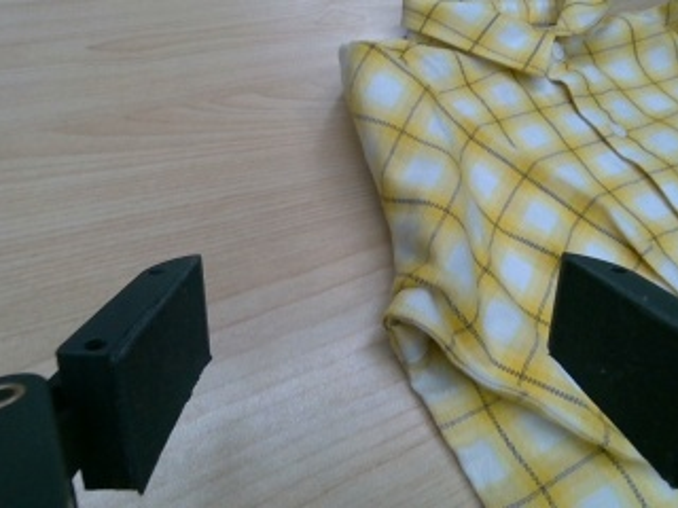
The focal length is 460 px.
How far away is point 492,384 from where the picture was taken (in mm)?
154

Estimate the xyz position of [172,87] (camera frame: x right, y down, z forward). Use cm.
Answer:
(-8.2, -8.2, 22.4)

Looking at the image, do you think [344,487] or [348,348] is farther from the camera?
[348,348]

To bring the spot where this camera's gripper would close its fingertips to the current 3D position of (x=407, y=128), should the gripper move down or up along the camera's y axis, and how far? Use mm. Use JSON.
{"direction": "up", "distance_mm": 59}

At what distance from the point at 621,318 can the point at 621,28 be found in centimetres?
28.2

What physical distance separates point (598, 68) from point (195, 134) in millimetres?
245

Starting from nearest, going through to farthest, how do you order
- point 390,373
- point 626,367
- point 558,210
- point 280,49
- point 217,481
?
point 626,367, point 217,481, point 390,373, point 558,210, point 280,49

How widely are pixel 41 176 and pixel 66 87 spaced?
0.182 feet

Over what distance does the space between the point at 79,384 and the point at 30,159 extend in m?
0.166

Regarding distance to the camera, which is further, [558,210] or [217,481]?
[558,210]

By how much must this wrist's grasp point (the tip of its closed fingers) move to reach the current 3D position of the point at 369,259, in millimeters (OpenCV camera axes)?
(5, -5, 74)

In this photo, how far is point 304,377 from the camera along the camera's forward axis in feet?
0.518

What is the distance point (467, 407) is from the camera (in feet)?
0.518

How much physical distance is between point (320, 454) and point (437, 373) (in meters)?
0.048

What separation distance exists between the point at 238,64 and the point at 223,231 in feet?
0.352

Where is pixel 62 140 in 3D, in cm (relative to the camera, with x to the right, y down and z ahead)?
(-12.1, -4.9, 19.7)

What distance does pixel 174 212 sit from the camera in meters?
0.186

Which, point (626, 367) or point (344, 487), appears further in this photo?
point (344, 487)

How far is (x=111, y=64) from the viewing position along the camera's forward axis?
227 mm

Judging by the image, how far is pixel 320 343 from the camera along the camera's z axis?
16.5cm

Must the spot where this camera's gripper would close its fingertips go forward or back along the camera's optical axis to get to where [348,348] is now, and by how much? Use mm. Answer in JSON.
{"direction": "forward", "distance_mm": 52}

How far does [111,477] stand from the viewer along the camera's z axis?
0.223ft

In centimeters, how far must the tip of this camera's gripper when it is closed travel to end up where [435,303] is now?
4.8

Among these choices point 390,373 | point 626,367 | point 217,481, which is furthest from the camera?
point 390,373

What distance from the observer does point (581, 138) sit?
0.249 m

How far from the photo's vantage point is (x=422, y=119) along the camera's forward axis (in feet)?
0.628

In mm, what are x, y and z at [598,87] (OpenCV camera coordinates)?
(153, -98, 271)
